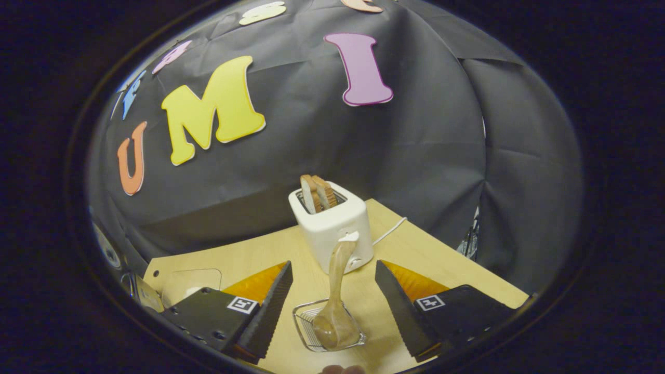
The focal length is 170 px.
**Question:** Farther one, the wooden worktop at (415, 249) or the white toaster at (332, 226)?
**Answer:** The wooden worktop

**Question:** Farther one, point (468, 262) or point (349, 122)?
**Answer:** Point (349, 122)

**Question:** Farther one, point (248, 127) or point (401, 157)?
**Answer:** Point (401, 157)

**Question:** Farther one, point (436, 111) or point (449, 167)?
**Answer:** Point (449, 167)

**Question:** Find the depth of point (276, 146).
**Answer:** 15.8 in

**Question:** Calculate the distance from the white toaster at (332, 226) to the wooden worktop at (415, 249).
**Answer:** 8.8 in

